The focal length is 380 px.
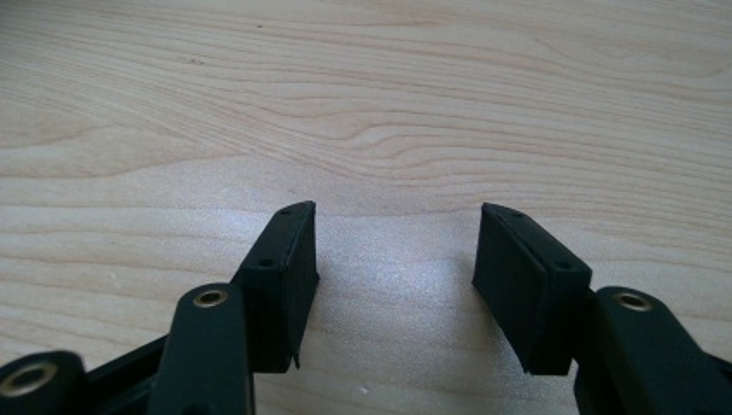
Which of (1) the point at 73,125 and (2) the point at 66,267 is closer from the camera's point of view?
(2) the point at 66,267

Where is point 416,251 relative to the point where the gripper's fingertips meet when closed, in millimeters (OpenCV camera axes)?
(7, 5, 1)

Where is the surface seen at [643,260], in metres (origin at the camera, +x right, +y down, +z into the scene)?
(0.085, 0.016, 0.113)

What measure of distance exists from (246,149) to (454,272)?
82 millimetres

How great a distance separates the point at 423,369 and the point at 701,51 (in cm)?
18.9

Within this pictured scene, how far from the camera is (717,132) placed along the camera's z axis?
0.141 meters

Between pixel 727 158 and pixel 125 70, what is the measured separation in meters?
0.235

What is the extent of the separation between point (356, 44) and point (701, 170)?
0.461 ft

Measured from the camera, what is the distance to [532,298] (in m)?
0.071

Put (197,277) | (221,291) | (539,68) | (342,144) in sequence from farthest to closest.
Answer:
(539,68) → (342,144) → (197,277) → (221,291)

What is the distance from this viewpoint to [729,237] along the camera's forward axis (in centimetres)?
11.8

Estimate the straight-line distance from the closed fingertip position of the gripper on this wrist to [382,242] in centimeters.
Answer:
0.5

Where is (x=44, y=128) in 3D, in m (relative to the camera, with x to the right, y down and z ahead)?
(-0.118, -0.029, 0.137)

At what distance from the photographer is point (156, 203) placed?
0.397 feet

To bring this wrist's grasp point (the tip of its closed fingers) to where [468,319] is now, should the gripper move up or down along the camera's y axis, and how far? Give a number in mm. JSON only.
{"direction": "down", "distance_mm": 22}

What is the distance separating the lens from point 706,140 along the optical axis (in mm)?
139

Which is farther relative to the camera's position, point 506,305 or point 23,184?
point 23,184

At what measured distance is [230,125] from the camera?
0.456ft

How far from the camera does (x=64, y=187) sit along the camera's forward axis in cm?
12.4

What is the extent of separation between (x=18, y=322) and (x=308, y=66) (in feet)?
0.417

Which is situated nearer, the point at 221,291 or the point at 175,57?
the point at 221,291

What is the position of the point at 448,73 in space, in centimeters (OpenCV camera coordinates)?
(3.5, -5.6, 15.6)

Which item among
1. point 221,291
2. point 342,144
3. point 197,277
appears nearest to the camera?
point 221,291

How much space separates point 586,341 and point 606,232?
65mm

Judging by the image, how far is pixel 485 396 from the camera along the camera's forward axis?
0.093m

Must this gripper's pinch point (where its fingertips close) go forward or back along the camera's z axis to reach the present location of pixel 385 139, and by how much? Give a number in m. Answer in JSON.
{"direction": "forward", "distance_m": 0.024}

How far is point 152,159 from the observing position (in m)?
0.130
